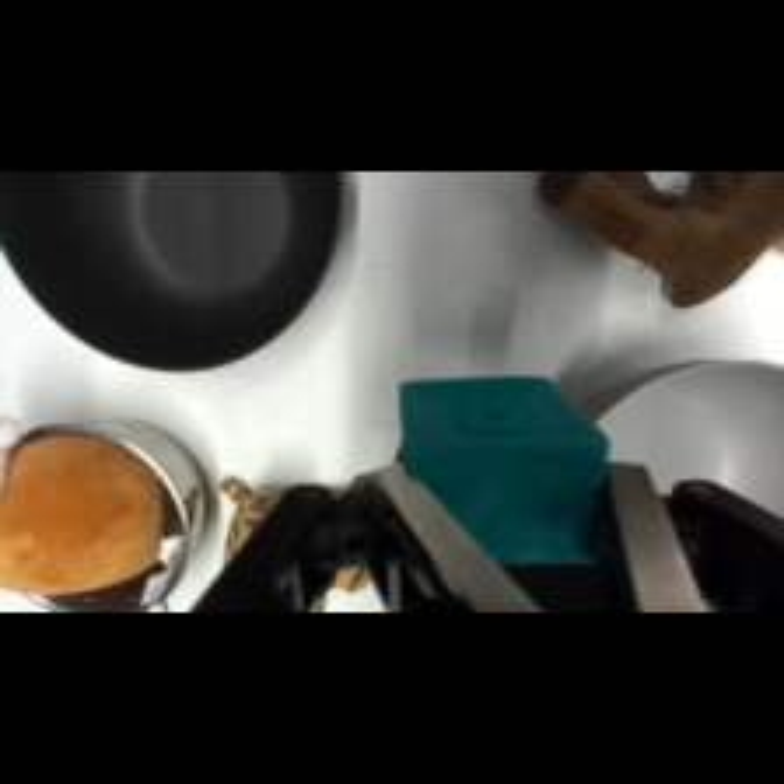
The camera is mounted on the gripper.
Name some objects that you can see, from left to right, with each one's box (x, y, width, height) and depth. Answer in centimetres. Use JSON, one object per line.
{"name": "black bowl", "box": [0, 172, 343, 199], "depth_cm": 26.5}
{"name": "metal pot", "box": [21, 424, 185, 188], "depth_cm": 26.8}
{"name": "brown plush toy", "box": [542, 172, 242, 136], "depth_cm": 21.6}

